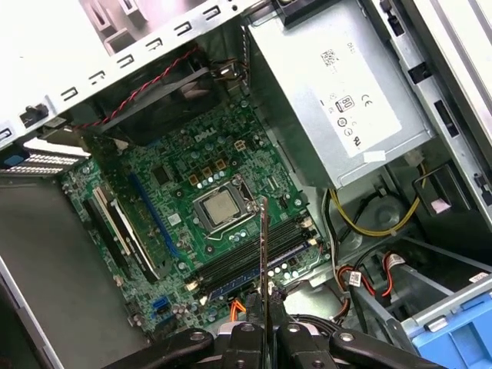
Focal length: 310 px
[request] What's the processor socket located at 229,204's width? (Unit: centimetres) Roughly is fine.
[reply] roughly 7 cm
